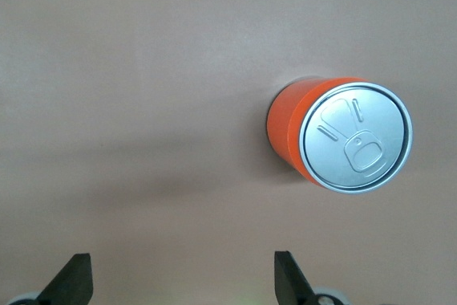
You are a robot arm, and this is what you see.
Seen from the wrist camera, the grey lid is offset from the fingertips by 235mm right.
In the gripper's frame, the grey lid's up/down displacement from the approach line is 40mm up.
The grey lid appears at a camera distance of 449mm.
